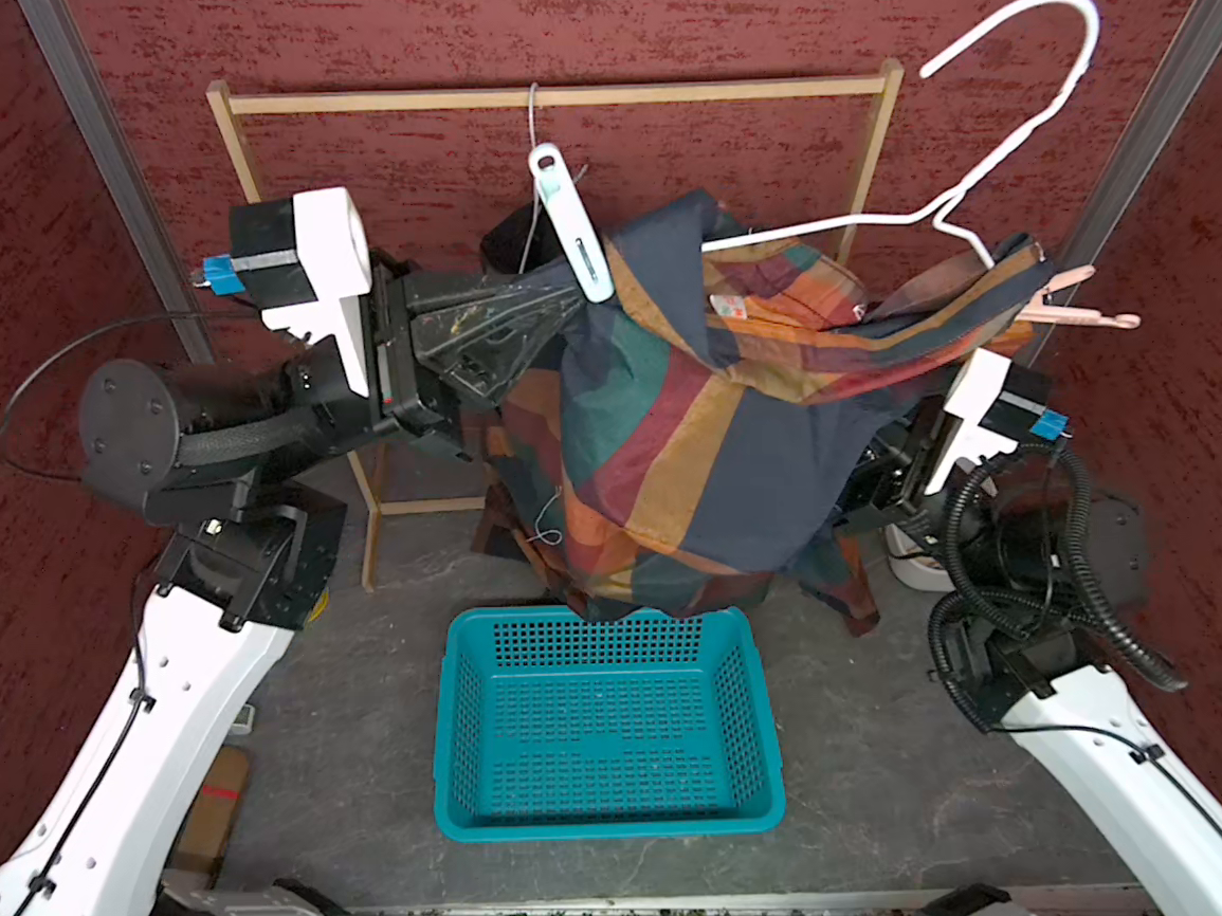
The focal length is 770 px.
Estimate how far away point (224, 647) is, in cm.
39.6
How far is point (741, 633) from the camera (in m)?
0.89
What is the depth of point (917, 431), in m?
0.49
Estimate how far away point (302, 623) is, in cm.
44.0
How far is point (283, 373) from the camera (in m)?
0.39
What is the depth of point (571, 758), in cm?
89.6
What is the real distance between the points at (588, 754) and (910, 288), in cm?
64.7
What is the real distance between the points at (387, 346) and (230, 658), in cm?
18.3
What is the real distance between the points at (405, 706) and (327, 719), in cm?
9.3
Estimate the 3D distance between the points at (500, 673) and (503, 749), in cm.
9.2
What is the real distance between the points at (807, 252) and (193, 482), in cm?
31.7
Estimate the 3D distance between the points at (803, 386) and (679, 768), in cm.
60.0
